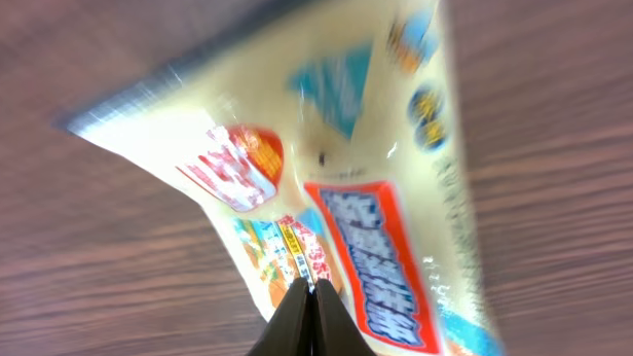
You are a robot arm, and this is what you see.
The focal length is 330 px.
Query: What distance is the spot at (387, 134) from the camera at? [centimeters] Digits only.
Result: 15.5
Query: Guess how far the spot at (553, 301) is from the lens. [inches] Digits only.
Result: 7.9
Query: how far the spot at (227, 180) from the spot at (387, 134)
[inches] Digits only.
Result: 3.2
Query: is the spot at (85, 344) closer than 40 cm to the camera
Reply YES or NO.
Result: YES
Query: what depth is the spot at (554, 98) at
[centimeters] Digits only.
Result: 15.2
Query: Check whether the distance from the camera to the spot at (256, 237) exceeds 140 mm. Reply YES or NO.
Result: YES
